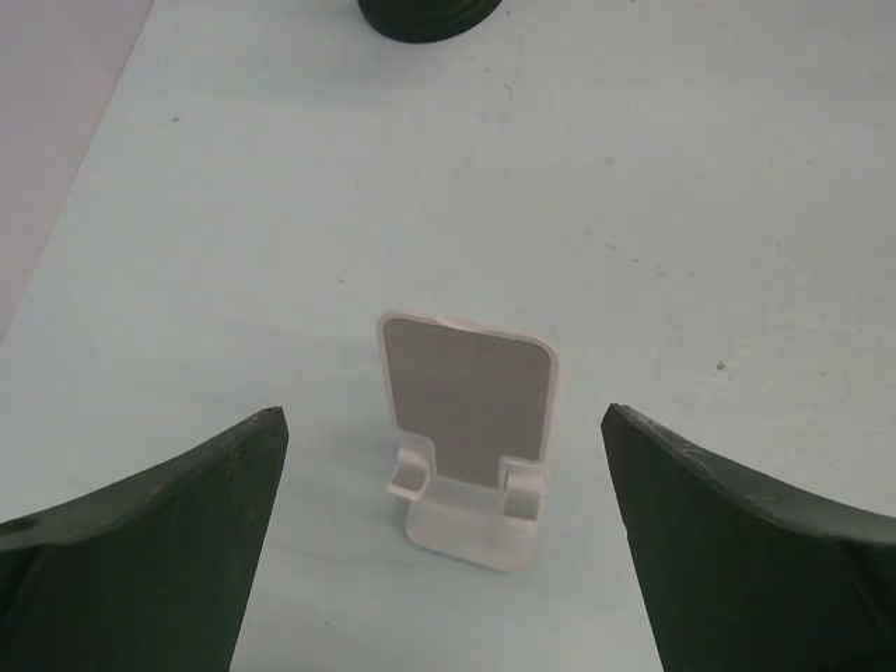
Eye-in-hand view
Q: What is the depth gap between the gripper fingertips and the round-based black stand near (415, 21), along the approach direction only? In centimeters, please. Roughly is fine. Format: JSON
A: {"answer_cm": 31}
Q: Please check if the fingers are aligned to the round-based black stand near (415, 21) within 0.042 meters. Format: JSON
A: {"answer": true}
